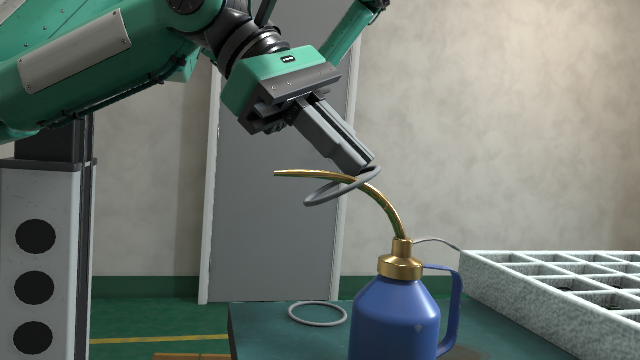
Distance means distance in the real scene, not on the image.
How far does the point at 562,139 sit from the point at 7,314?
11.940 feet

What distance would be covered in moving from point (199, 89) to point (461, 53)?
1823 millimetres

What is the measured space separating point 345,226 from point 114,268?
4.867ft

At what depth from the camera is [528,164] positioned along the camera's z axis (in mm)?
3379

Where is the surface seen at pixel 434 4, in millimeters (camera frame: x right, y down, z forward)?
(787, -1206, 3039)

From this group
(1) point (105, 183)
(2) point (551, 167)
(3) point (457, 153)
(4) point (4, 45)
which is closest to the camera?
(4) point (4, 45)

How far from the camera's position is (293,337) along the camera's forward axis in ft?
1.54

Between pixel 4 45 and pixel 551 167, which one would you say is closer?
pixel 4 45

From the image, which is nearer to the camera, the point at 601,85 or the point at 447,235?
the point at 447,235

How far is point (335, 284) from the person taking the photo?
2.93 m

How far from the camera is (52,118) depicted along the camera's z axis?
18.74 inches

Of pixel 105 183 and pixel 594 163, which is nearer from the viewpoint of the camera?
pixel 105 183

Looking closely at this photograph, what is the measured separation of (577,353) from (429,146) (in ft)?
9.04

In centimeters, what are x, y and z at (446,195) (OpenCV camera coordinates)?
(92.2, 11.3, 322.3)

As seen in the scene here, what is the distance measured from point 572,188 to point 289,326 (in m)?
3.64

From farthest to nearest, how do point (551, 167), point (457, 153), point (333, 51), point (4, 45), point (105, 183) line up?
1. point (551, 167)
2. point (457, 153)
3. point (105, 183)
4. point (333, 51)
5. point (4, 45)

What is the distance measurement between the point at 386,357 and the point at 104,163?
2.62 metres

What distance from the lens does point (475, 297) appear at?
632 mm

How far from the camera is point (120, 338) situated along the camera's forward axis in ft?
7.21

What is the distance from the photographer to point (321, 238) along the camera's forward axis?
9.474 feet

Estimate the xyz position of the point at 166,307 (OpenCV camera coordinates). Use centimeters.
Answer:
(-91.1, 75.6, 262.4)

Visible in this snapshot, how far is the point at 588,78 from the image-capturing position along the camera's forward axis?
343.8 centimetres

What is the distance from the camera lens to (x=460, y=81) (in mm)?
3154
